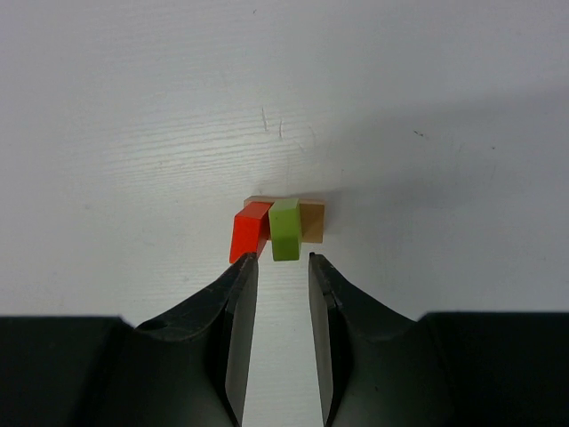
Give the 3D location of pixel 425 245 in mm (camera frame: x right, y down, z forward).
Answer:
(96, 22, 233)

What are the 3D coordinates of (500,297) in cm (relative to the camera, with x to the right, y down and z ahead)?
(14.8, 5.8, 23.4)

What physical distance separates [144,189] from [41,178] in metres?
0.078

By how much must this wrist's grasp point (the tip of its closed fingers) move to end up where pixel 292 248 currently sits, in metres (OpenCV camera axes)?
(0.005, -0.003, 0.018)

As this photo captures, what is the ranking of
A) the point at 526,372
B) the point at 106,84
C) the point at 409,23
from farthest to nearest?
1. the point at 106,84
2. the point at 409,23
3. the point at 526,372

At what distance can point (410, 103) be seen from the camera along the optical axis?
219 mm

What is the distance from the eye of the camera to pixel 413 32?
212mm

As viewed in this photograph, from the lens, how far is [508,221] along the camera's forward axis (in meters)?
0.225

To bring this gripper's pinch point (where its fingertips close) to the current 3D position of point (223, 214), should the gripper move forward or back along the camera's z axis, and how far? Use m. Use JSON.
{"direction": "forward", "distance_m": 0.093}

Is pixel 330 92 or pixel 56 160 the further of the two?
pixel 56 160

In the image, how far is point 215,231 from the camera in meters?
0.245

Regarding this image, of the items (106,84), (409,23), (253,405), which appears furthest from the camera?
(253,405)

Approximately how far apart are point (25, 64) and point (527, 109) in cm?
33.0

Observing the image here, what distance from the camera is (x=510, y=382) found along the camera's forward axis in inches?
1.17

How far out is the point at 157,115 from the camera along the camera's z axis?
0.235m

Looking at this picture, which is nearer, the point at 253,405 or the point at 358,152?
the point at 358,152

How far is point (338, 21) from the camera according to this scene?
0.215m

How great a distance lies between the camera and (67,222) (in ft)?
0.833

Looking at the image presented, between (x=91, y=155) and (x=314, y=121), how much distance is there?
157 millimetres

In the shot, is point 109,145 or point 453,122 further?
point 109,145

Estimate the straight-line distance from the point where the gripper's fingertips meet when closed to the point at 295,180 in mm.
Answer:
95

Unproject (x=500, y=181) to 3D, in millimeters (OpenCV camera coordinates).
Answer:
(140, -20, 222)

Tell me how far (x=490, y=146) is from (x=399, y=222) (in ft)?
0.240

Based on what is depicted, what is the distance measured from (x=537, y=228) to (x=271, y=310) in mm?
185

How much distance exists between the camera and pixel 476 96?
0.704 feet

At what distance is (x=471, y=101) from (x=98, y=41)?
0.244 metres

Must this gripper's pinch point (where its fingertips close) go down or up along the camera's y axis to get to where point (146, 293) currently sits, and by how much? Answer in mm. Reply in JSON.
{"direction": "down", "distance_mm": 39}
